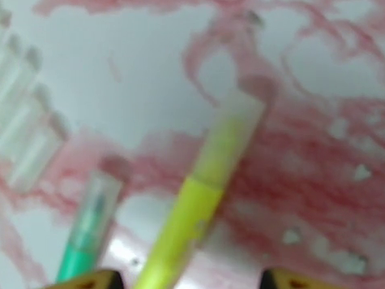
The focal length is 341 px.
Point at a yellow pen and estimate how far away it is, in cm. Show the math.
Position in the image: (191, 217)
Edge pixels: (169, 216), (205, 234)
Span in pixels = √((205 − 169)² + (234 − 216)²) = 40 px
True span ≈ 1.5 cm
Distance from the camera = focal length × true span / span in pixels = 341 × 1.5 / 40 = 12.8 cm
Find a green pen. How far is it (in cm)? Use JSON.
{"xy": [90, 221], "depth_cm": 13.5}
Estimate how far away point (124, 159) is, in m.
0.143
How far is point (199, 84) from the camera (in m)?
0.136
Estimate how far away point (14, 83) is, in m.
0.165
